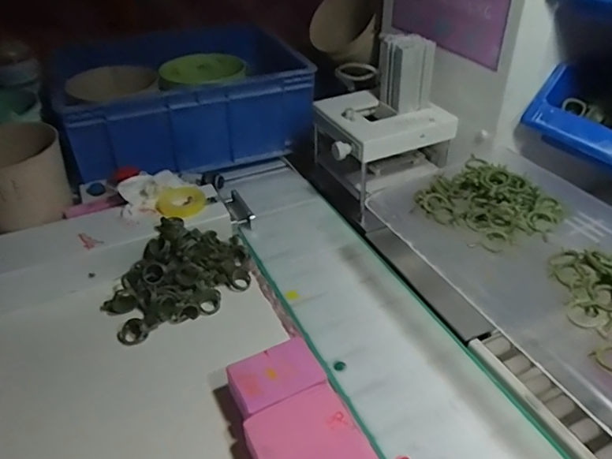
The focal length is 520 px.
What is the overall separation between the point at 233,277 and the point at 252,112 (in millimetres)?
255

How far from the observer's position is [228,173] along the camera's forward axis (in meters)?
0.703

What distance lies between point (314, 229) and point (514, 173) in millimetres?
229

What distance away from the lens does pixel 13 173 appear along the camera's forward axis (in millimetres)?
489

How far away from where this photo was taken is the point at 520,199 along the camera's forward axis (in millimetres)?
429

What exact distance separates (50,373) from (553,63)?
60.5cm

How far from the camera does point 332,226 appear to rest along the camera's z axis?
59.7cm

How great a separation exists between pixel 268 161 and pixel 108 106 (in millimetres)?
230

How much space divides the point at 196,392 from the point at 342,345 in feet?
0.744

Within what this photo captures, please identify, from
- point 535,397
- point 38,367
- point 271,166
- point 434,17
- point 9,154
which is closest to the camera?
point 535,397

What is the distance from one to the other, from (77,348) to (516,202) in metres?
0.456

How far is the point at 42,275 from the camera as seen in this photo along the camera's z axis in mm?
497

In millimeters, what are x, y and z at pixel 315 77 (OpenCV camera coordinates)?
(13, -203, 692)

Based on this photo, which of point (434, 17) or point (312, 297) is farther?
point (434, 17)

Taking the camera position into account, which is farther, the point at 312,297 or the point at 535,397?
the point at 312,297

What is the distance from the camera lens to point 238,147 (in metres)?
0.707

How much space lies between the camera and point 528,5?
1.597 ft

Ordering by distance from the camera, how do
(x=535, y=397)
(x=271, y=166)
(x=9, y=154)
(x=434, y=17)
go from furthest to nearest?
(x=271, y=166), (x=434, y=17), (x=9, y=154), (x=535, y=397)

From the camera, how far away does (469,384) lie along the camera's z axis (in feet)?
1.377

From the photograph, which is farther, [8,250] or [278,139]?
[278,139]

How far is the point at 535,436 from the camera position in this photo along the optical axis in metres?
0.380

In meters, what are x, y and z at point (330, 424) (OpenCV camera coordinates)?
(0.017, 0.140, 0.371)

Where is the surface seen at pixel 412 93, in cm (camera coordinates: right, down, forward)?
(12.4, -15.8, 60.3)
